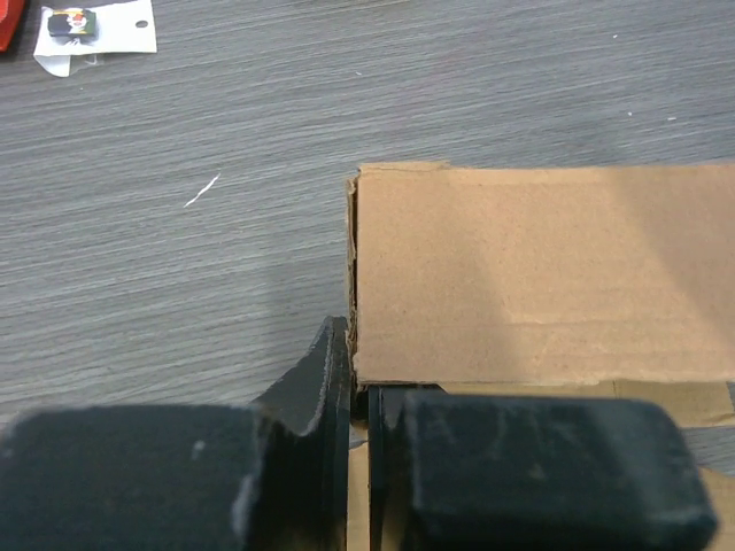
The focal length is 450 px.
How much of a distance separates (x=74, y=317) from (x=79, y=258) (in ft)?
0.10

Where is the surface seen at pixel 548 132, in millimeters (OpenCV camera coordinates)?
(97, -78, 242)

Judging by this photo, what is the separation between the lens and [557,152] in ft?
0.78

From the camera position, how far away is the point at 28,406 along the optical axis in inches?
7.85

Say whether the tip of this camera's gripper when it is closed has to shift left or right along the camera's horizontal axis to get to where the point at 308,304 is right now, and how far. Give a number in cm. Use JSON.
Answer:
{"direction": "left", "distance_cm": 2.5}

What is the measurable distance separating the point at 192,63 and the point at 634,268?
269mm

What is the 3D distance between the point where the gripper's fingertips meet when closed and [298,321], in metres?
0.07

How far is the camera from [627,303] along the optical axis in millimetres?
96

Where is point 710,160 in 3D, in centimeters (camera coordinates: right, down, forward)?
(17.8, -6.1, 23.2)

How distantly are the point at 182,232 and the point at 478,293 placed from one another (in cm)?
17.8

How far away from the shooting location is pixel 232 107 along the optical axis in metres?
0.26

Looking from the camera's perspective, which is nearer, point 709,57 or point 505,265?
point 505,265

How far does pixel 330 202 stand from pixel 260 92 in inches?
3.39

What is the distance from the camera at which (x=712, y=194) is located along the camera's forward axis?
11.1 centimetres

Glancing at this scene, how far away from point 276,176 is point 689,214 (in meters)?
0.19

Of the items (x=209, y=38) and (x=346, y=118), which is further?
(x=209, y=38)

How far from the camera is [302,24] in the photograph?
27.8 centimetres

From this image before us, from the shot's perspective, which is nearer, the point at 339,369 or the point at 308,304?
the point at 339,369

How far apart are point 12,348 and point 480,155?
9.80 inches

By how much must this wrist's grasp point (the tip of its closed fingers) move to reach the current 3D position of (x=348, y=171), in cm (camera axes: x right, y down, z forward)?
(-0.7, -7.4, 8.8)

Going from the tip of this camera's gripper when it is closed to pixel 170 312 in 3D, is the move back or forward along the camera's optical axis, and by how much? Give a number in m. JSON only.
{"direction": "forward", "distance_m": 0.064}

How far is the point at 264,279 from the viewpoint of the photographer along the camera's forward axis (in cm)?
21.7

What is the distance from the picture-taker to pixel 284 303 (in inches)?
8.37

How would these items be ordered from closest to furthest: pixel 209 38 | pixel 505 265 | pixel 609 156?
1. pixel 505 265
2. pixel 609 156
3. pixel 209 38

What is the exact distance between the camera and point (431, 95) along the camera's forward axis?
10.01 inches

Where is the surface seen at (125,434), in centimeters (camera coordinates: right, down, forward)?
(-1.8, 1.1, 3.2)

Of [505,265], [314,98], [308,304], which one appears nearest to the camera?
[505,265]
